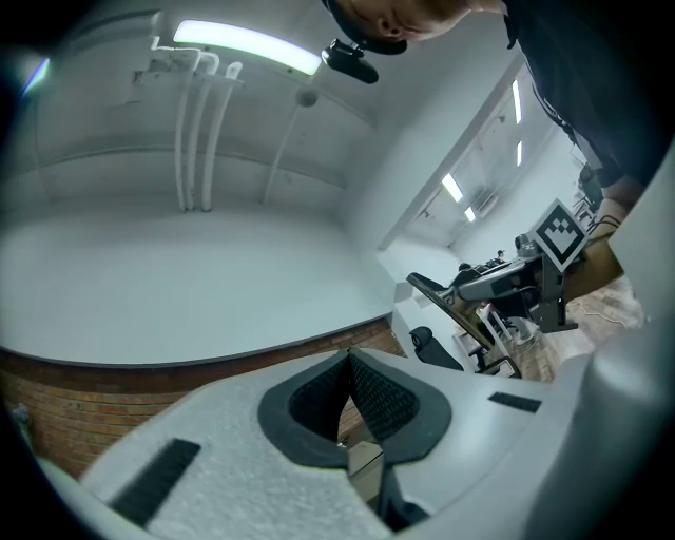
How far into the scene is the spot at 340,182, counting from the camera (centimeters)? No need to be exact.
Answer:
Roughly 208 cm
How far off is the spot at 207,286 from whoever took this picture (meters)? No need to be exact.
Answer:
Roughly 0.84 m
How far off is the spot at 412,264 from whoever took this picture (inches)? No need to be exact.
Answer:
Roughly 104 in
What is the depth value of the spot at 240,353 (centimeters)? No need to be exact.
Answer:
Roughly 73 cm
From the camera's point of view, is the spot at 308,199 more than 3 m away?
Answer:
No
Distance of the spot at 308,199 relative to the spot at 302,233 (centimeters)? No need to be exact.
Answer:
Roughly 62 cm
